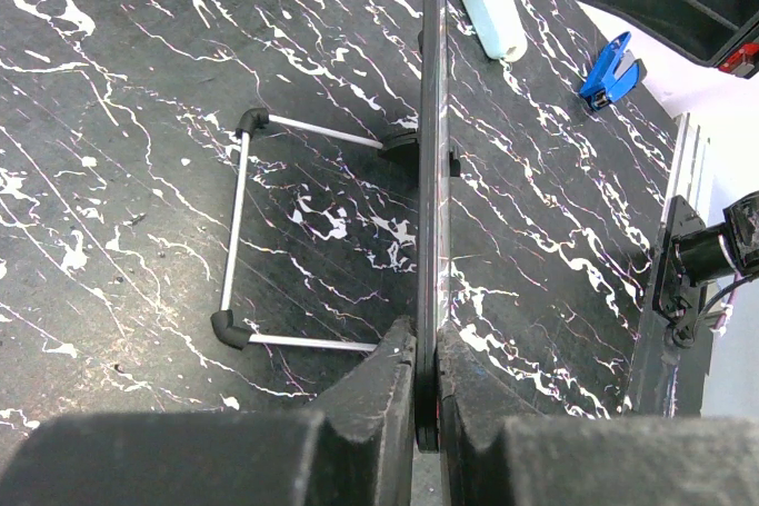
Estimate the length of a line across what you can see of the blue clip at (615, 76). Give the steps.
True size ≈ 5.9 cm
Edge pixels: (598, 57), (628, 91)
Apparent size = √((628 - 598)² + (91 - 57)²) = 45 px
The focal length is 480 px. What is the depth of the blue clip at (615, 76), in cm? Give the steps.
Distance from the camera = focal length × true size / apparent size = 480 × 5.9 / 45 = 62.9 cm
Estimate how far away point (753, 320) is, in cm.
68.5
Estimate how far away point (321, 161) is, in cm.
34.4
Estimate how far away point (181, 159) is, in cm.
28.7
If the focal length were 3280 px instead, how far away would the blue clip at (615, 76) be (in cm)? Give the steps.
Distance from the camera = focal length × true size / apparent size = 3280 × 5.9 / 45 = 430.0 cm
